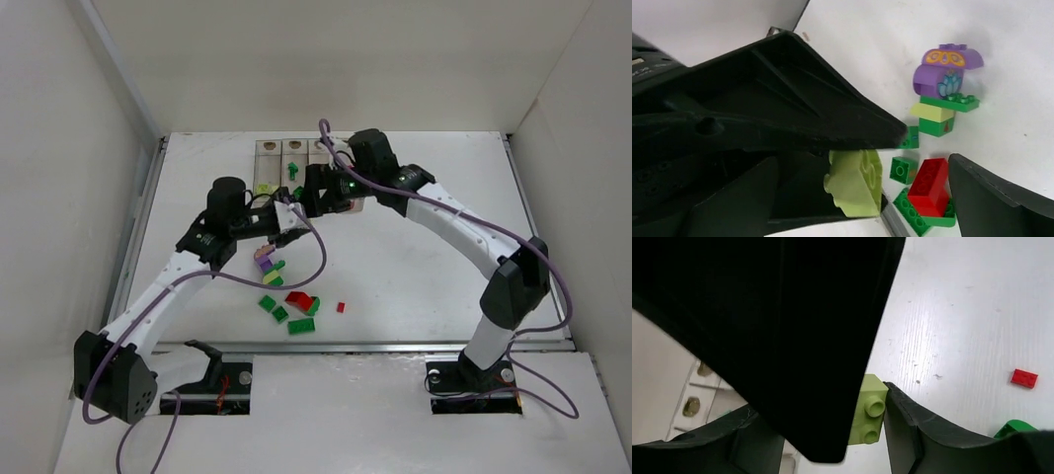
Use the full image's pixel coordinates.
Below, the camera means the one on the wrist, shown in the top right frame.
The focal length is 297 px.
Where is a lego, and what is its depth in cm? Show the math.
Location: (856, 177)
Opposite edges: (823, 184), (882, 184)
Size in pixels = 882 − 823 = 59 px
Physical size ≈ 3.0 cm
Depth = focal length × physical size ÷ size in pixels = 297 × 3.0 ÷ 59 = 15.1 cm
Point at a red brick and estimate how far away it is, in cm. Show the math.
Location: (930, 184)
Opposite edges: (928, 159), (928, 216)
Size in pixels = 216 − 159 = 57 px
Physical size ≈ 7.1 cm
Depth = focal length × physical size ÷ size in pixels = 297 × 7.1 ÷ 57 = 37.0 cm
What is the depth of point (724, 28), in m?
0.635
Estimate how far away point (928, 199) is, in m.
0.340
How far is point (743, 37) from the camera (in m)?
0.675
